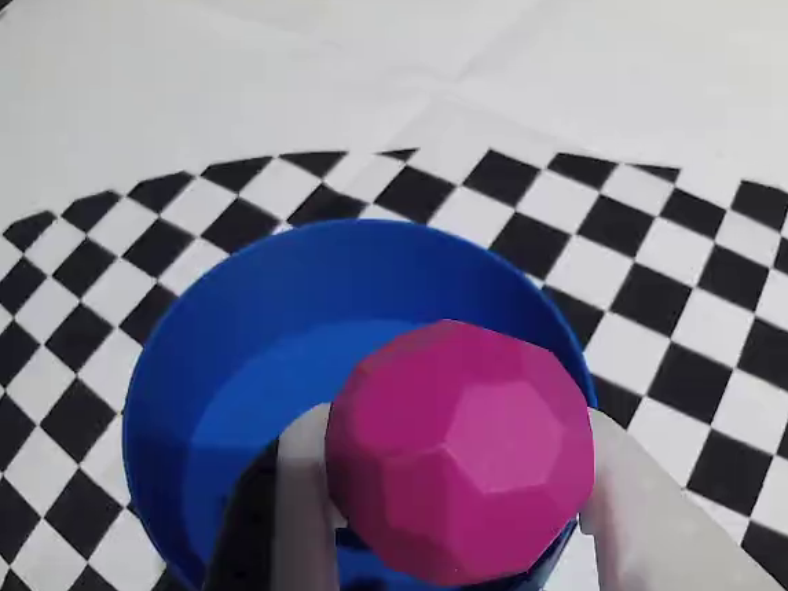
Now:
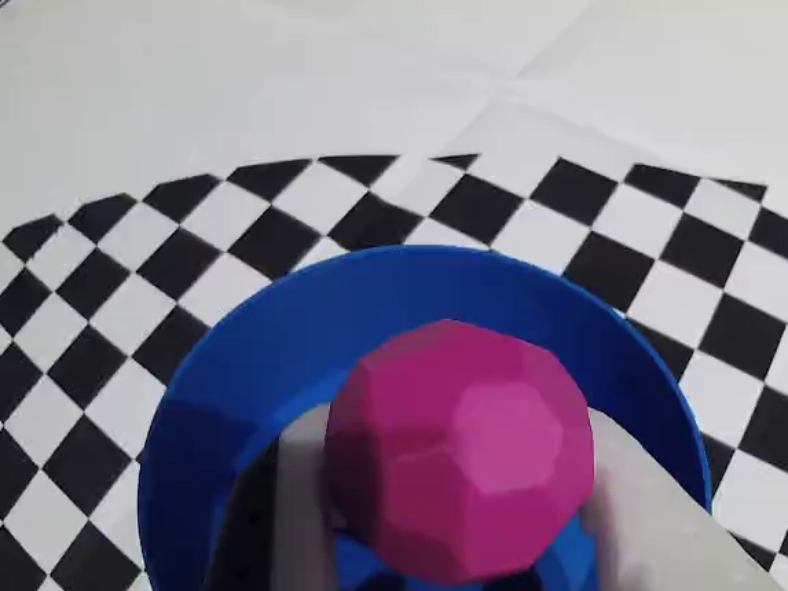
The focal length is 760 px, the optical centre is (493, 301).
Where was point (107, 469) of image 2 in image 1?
[96, 422]
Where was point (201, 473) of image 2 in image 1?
[176, 415]
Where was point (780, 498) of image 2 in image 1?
[686, 440]
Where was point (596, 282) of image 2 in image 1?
[516, 256]
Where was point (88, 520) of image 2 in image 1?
[79, 467]
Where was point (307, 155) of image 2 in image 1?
[269, 153]
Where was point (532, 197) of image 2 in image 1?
[464, 184]
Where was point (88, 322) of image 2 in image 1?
[80, 300]
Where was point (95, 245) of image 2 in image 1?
[85, 235]
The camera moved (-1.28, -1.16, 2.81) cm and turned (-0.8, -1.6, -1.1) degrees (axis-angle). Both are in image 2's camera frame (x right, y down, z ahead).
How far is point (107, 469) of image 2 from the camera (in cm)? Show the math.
In image 1: (96, 422)
Lens distortion: too large to triangulate
Depth ≈ 15.9 cm
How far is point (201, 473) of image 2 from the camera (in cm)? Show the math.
In image 1: (176, 415)
Lens distortion: too large to triangulate
Depth ≈ 14.4 cm
